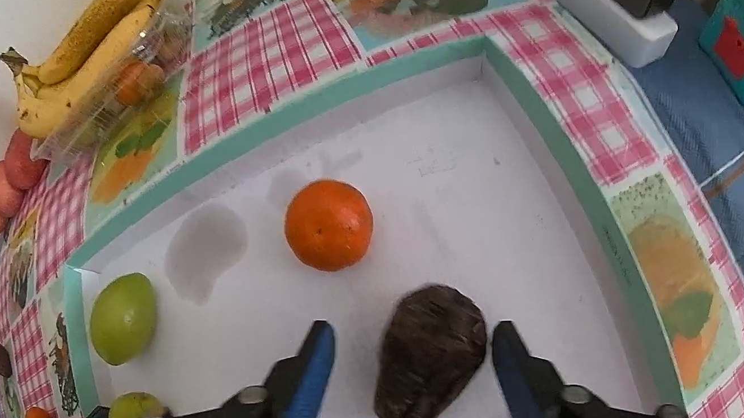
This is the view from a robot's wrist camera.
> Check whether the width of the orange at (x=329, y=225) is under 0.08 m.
Yes
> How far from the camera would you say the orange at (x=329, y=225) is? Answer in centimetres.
Roughly 12.1 cm.
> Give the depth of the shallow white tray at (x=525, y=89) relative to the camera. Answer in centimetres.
13.0 cm or so.
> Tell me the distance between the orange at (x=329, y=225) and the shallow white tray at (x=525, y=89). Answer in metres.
Somewhere around 0.097 m.
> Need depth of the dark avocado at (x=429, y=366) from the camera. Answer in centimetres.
That's 10.3 cm.
